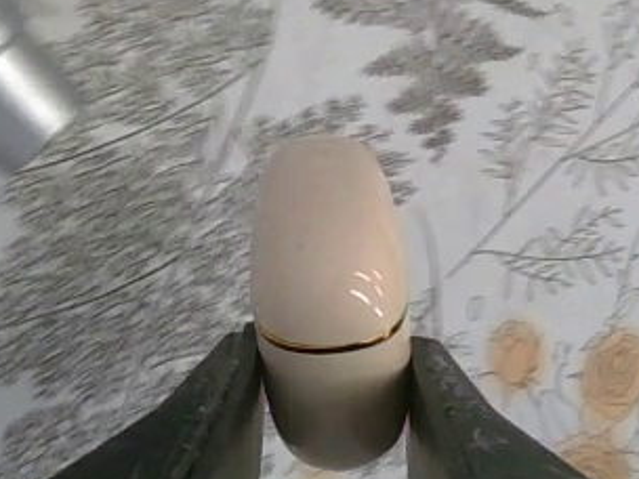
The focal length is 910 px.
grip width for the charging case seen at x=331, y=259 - 0.02 m
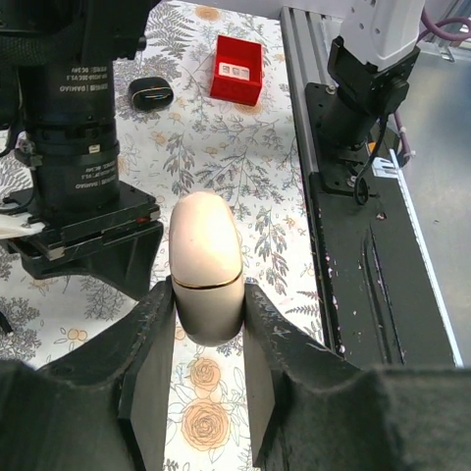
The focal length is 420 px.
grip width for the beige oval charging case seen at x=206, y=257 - 0.02 m
